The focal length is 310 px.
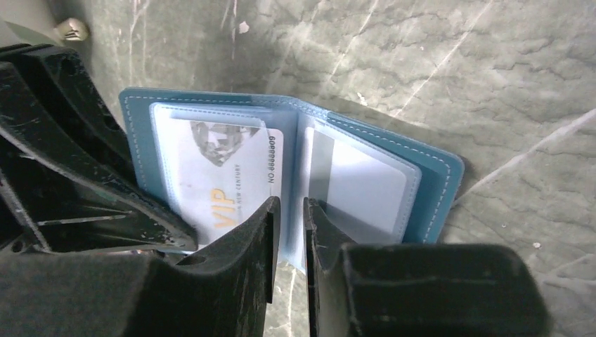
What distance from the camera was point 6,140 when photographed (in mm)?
135

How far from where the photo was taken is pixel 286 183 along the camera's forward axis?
156 millimetres

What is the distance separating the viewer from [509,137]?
0.314ft

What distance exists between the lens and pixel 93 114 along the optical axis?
16.0cm

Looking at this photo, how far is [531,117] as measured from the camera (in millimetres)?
91

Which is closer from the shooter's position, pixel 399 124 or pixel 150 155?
pixel 399 124

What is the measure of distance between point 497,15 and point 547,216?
0.064 metres

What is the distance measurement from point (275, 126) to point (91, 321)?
116 mm

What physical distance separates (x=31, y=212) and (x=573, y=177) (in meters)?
0.221

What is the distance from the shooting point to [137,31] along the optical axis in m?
0.272

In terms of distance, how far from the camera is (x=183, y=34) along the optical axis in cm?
21.7

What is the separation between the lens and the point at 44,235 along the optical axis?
0.154 m

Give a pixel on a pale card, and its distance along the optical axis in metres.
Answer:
(362,189), 0.131 metres

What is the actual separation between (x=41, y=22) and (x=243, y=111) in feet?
1.343

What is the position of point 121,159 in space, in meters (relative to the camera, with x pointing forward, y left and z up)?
(0.162, 0.097, 0.004)

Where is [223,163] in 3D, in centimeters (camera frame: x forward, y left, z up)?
(14.5, 3.8, 0.2)

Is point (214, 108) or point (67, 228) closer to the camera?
point (214, 108)

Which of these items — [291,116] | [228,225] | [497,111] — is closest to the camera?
[497,111]
